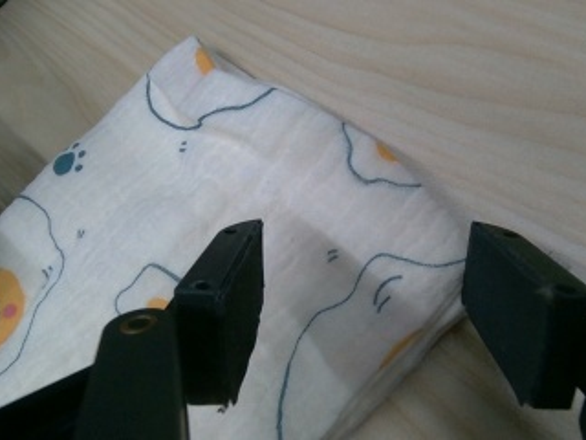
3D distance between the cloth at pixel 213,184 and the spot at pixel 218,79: 4.1 centimeters
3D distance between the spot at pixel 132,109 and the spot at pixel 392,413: 14.5 centimeters
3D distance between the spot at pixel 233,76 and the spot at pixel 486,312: 11.4 centimeters
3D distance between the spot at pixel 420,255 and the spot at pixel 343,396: 4.3 centimeters
